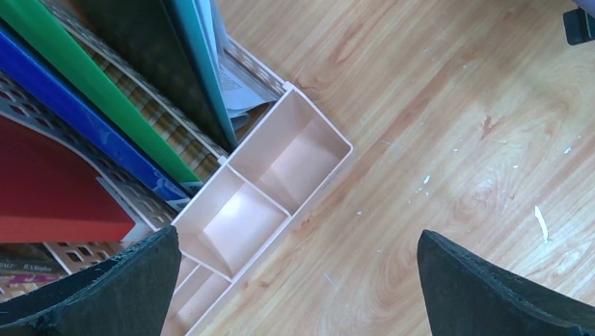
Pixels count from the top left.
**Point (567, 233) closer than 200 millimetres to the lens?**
No.

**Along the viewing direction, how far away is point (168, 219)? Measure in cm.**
38 centimetres.

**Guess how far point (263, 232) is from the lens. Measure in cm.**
39 centimetres.

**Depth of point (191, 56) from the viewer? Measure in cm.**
29 centimetres.

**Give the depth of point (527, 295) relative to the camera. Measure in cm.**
9 centimetres.

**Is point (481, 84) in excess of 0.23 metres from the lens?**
Yes.

